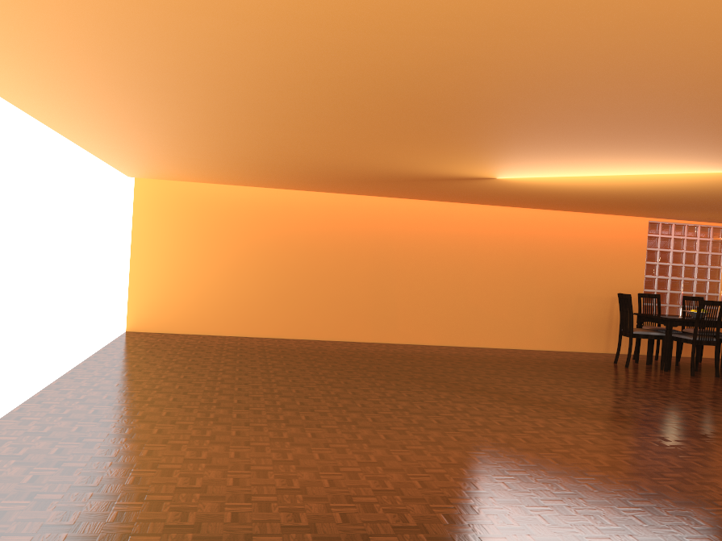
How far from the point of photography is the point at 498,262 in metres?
8.81

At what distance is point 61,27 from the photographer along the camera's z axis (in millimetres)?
2365

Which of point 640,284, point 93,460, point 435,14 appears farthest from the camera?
point 640,284

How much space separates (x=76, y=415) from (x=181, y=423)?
0.61m

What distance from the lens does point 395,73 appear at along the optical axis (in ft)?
8.84

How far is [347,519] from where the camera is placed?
2.76m

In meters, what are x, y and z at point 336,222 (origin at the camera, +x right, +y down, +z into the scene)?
(-0.29, -0.57, 8.48)

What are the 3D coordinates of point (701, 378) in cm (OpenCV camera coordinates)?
(349, 111, 734)

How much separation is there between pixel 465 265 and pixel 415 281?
0.66 metres

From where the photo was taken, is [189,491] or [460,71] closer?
[460,71]

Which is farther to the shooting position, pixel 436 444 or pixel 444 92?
pixel 436 444

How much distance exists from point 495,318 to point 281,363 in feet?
10.9

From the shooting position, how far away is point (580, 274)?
354 inches

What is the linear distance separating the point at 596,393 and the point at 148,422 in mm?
3771

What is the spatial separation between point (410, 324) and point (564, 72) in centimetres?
628

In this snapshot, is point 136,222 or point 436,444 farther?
point 136,222

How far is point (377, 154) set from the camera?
4.82 meters

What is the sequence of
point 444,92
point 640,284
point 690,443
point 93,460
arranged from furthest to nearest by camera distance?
point 640,284 > point 690,443 > point 93,460 > point 444,92

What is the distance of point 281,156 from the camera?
5207mm

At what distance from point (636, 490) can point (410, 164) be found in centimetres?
273

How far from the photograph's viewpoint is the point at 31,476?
119 inches

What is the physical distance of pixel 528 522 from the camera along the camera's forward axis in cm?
287

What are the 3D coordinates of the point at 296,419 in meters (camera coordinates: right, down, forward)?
(-0.39, 0.91, 4.37)
